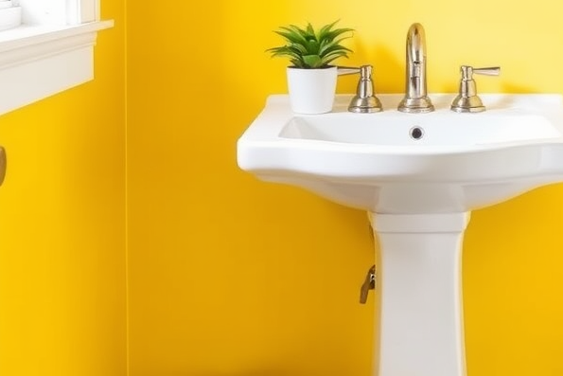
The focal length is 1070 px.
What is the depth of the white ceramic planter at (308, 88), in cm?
217.4
